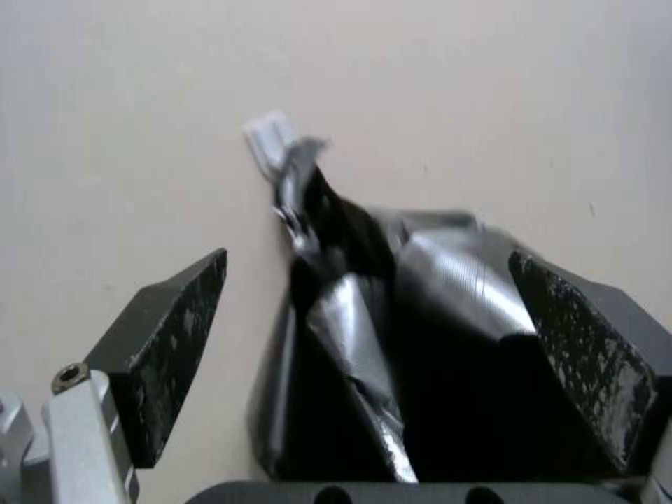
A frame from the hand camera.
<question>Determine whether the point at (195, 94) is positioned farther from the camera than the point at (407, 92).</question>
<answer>no</answer>
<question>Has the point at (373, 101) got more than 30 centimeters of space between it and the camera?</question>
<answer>yes</answer>
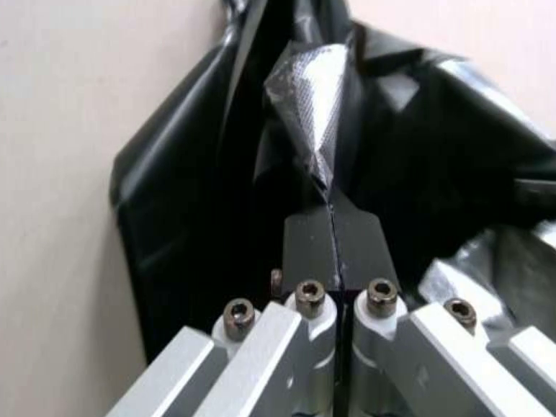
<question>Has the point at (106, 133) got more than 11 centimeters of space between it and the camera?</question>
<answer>yes</answer>
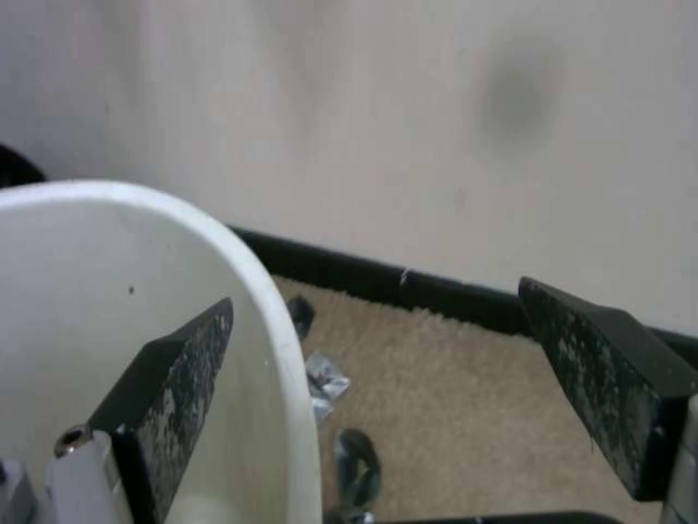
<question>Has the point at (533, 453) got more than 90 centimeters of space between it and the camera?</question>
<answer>no</answer>
